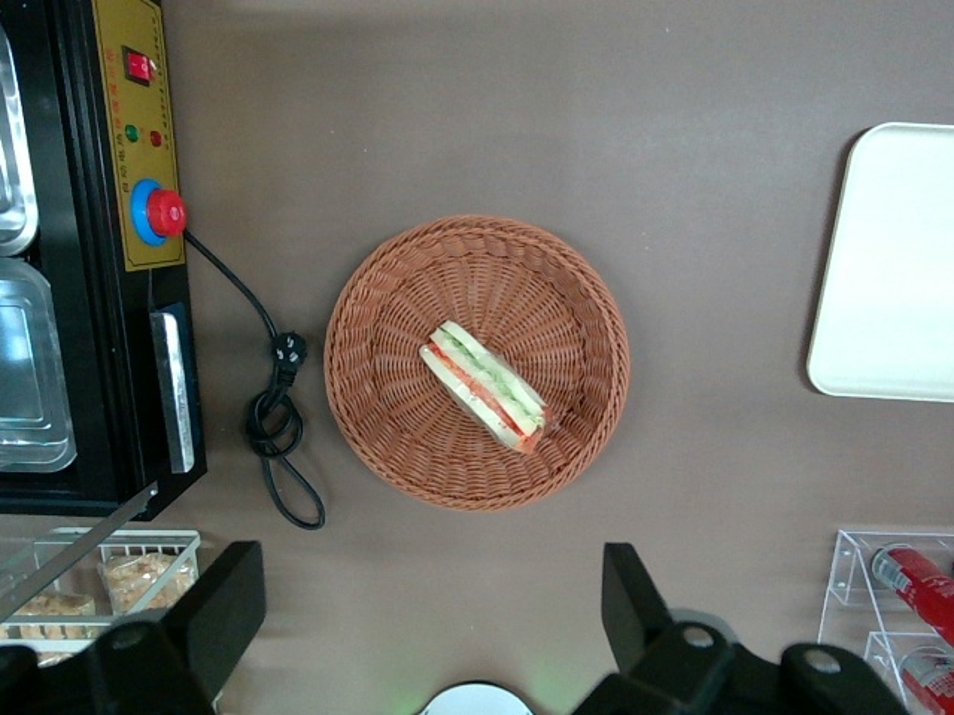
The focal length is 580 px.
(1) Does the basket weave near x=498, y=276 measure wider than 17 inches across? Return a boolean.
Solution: False
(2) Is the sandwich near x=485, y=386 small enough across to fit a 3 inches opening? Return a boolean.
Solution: True
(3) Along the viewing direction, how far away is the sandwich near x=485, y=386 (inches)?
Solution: 20.3
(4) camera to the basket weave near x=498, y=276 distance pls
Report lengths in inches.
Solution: 22.5
